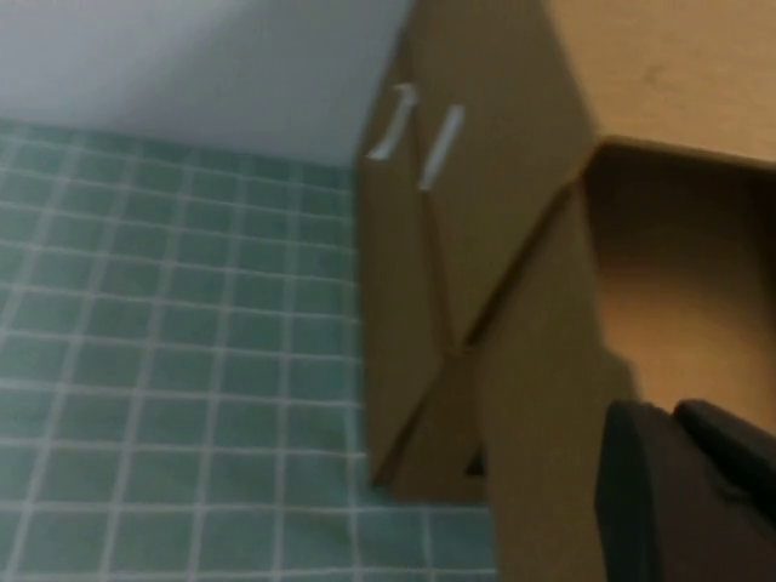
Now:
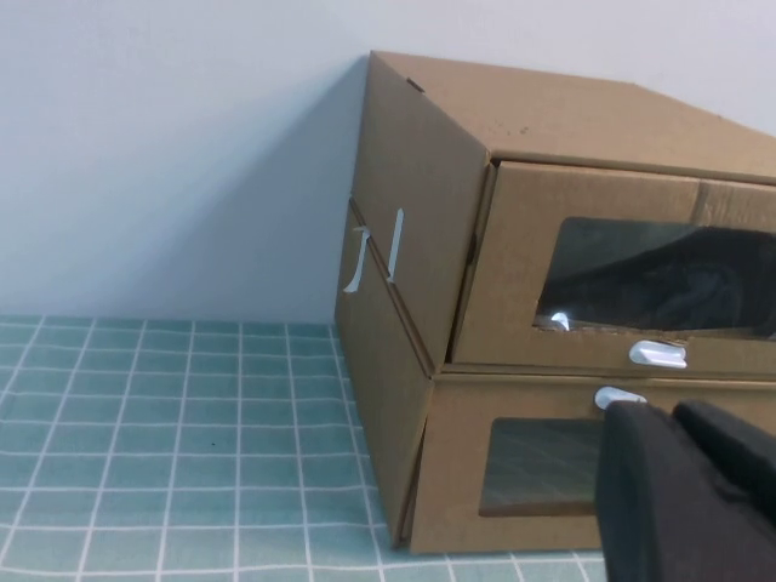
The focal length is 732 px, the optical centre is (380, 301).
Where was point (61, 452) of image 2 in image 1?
[25, 331]
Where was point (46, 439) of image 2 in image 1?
[10, 308]
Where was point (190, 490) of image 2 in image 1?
[163, 393]
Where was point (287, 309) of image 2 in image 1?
[297, 147]
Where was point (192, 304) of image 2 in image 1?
[186, 130]
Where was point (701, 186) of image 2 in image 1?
out of view
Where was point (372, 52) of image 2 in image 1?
out of view
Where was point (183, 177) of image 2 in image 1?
out of view
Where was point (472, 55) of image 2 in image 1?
out of view
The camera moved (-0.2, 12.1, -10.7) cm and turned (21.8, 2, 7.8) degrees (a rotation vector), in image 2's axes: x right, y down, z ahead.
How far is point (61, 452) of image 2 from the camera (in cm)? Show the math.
Match in image 1: (25, 331)
Lens distortion: small
With the camera's turn undone = (25, 331) rotated by (-21.8, -2, -7.8) degrees = (-20, 691)
Disparity in y = 691 - 452 = 239 px
Pixels from centre = 691 - 301 = 390 px
Depth = (focal length * move down - pixels from centre * move ahead) / disparity = (732 * 12.1 - 390 * (-10.7)) / 239 = (8857.2 - (-4173)) / 239 = 13030.2 / 239 = 54.5 cm
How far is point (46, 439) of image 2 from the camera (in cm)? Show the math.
Match in image 1: (10, 308)
Lens distortion: small
With the camera's turn undone = (10, 308) rotated by (-21.8, -2, -7.8) degrees = (-35, 665)
Disparity in y = 665 - 439 = 226 px
Pixels from centre = 665 - 301 = 364 px
Depth = (focal length * move down - pixels from centre * move ahead) / disparity = (732 * 12.1 - 364 * (-10.7)) / 226 = (8857.2 - (-3894.8)) / 226 = 12752 / 226 = 56.4 cm
